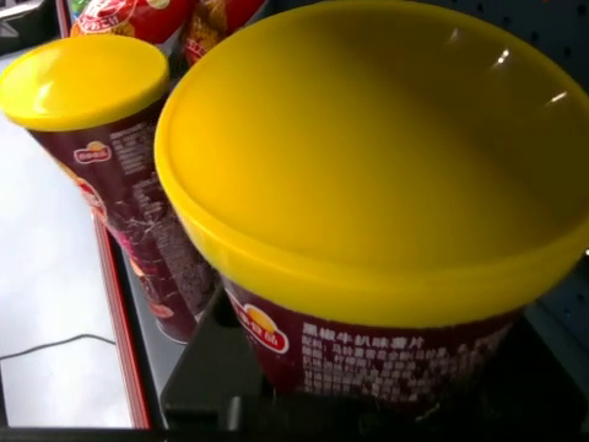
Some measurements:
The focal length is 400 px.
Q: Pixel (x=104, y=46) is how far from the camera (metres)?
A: About 0.213 metres.
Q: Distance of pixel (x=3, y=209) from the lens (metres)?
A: About 1.759 metres.
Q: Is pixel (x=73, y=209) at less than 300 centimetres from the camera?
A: Yes.
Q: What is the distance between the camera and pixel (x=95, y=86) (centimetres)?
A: About 19.2 centimetres.
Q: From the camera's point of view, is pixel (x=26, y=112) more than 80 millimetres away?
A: Yes.
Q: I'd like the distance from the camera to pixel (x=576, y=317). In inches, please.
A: About 11.3 inches.
